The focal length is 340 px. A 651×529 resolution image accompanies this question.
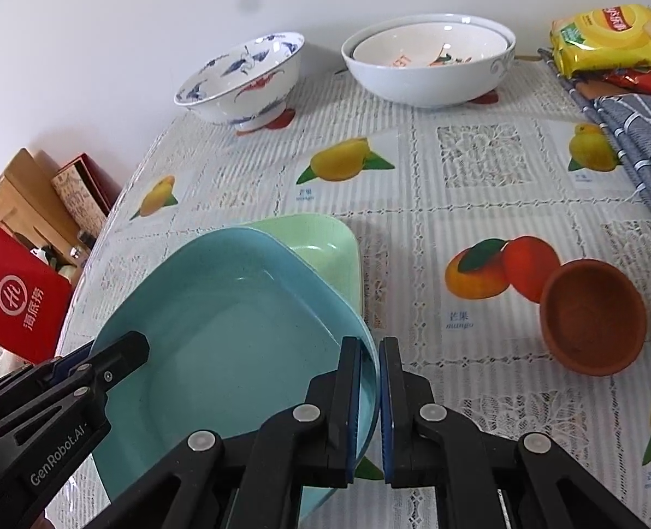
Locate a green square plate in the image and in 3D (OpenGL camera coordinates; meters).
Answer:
[324, 245], at (-0.001, 0.013, -0.232)

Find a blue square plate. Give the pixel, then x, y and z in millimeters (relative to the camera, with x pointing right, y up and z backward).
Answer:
[220,338], at (-56, -39, -169)

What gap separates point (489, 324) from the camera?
0.186 metres

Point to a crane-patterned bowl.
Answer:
(248,79)

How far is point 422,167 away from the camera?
0.897 feet

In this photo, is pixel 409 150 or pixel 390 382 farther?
pixel 409 150

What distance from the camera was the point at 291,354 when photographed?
0.159 meters

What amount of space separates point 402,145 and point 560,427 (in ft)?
0.861

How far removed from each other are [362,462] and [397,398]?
0.114 meters

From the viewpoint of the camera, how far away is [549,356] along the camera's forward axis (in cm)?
16.2

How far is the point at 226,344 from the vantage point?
16.7 centimetres

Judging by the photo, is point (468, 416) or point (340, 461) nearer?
point (340, 461)

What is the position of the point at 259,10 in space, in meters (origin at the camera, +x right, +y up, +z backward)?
(-0.109, 0.363, -0.379)

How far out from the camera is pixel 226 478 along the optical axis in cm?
6.6

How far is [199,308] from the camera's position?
180 millimetres

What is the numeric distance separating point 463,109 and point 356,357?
0.307 metres

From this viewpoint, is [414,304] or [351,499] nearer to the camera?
[351,499]

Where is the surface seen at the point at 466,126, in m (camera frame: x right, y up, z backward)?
(0.132, 0.134, -0.283)

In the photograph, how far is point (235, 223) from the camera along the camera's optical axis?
0.304 meters

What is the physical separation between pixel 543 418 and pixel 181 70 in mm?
642
